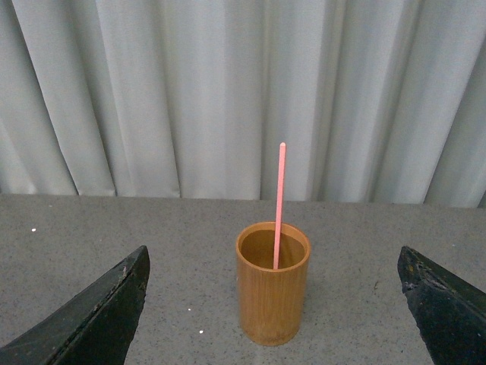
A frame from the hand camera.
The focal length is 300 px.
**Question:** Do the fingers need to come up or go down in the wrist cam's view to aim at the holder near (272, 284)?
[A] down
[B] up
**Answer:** [A]

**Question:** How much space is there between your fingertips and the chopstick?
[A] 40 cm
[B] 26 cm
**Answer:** [B]

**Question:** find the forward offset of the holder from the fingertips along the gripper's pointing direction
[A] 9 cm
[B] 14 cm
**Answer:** [B]

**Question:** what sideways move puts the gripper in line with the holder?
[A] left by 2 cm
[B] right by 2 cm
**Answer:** [B]

